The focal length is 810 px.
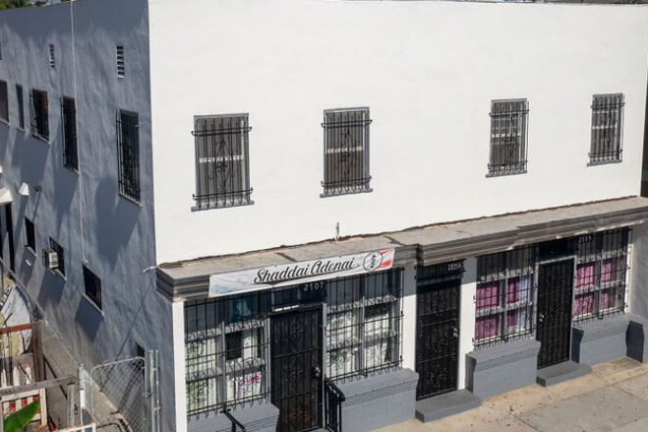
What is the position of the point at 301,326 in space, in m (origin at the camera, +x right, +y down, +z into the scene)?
(-0.34, 1.65, 12.30)

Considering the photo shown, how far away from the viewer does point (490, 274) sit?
46.4ft

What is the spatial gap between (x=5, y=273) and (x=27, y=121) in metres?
3.35

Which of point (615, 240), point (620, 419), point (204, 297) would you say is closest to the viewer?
point (204, 297)

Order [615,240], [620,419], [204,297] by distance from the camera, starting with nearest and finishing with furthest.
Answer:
1. [204,297]
2. [620,419]
3. [615,240]

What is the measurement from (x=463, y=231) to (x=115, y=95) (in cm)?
574

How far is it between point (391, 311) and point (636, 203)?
547cm

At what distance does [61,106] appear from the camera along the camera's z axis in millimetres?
14403

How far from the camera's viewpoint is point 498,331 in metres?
14.6

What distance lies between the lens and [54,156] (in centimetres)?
1523

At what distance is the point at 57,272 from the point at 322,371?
6.49m

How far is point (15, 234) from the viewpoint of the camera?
63.9 feet

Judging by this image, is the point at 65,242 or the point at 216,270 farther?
the point at 65,242

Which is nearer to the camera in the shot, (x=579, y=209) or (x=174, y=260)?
(x=174, y=260)

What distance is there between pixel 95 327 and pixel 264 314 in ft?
12.0

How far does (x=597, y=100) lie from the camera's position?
1471cm

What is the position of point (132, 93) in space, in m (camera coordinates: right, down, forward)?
(-2.62, -1.67, 11.04)

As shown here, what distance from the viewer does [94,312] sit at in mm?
13930

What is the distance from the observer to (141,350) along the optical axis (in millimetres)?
12064

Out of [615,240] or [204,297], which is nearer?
[204,297]

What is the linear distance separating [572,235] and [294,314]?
5387 mm

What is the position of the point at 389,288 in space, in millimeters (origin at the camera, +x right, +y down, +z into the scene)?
(1051, 1154, 12999)

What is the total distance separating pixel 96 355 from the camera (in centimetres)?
1421
